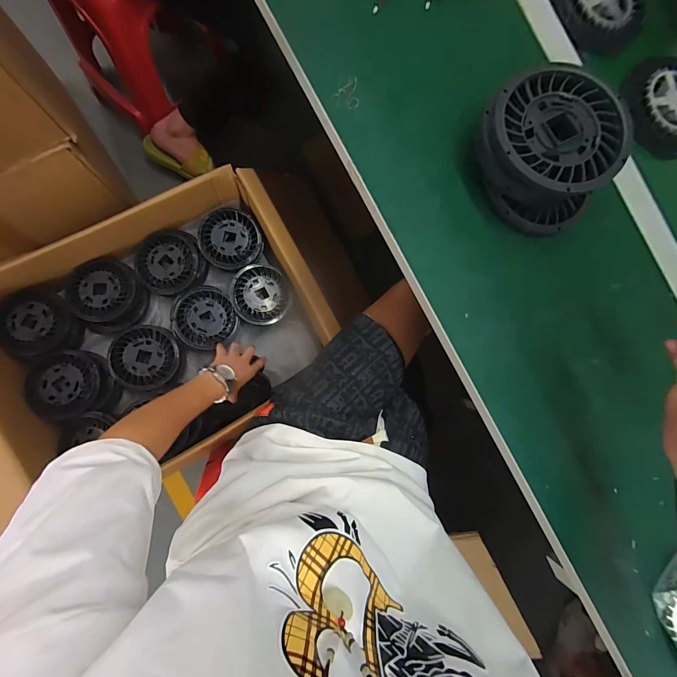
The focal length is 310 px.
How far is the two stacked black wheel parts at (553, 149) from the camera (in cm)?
33.3
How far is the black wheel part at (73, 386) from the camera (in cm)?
64.2
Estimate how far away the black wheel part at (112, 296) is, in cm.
67.4
